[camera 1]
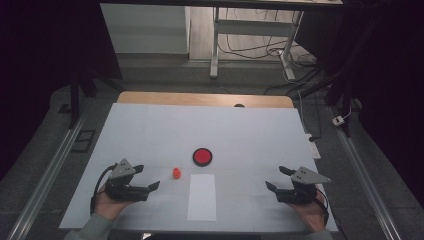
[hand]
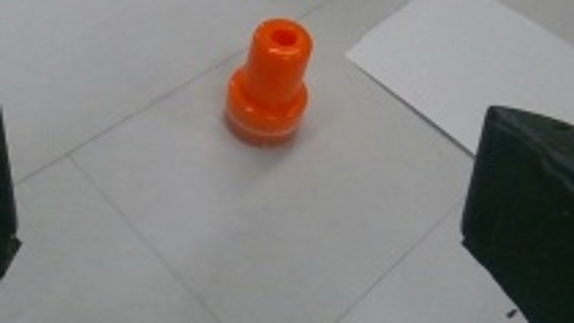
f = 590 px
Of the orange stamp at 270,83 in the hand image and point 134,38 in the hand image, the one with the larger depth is point 134,38 in the hand image.
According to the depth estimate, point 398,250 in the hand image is 0.180 m from the camera.
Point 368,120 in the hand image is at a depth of 0.209 m.
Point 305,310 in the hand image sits 0.162 m from the camera.
